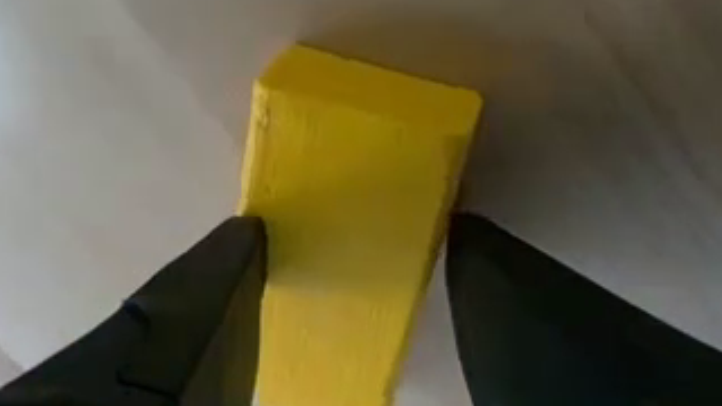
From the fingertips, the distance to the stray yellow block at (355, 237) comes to 1.0 centimetres.
